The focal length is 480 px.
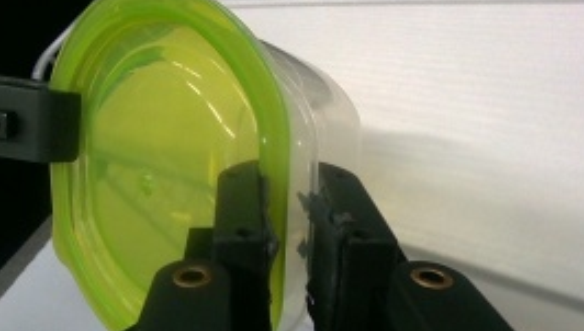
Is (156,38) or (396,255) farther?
(156,38)

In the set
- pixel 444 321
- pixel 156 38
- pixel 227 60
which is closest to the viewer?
pixel 444 321

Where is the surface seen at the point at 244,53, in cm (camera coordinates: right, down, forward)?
(-1.0, -2.4, 10.3)

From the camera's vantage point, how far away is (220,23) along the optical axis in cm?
10.7

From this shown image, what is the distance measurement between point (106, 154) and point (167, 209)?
1.26 inches

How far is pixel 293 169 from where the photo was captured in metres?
0.102

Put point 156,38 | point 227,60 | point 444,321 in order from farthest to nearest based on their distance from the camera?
point 156,38 → point 227,60 → point 444,321

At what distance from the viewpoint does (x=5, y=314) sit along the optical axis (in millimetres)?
498

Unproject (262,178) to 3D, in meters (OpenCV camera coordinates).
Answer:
(-0.006, 0.003, 0.101)

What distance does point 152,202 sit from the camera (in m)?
0.149

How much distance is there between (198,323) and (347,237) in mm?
28

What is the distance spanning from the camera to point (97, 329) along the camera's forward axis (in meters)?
0.446

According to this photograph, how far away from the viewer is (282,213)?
0.102 metres

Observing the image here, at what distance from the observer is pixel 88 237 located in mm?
165

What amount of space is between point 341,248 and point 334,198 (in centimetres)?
1.6

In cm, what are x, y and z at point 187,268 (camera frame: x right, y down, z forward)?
(-1.6, 1.6, 7.2)

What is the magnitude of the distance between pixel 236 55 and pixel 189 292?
0.188 feet

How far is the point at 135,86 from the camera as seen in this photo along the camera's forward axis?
5.54 inches

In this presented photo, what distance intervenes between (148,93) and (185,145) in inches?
0.80

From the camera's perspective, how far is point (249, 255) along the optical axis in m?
0.074

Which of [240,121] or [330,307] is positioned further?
[240,121]

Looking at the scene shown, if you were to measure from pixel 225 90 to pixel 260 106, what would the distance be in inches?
0.72
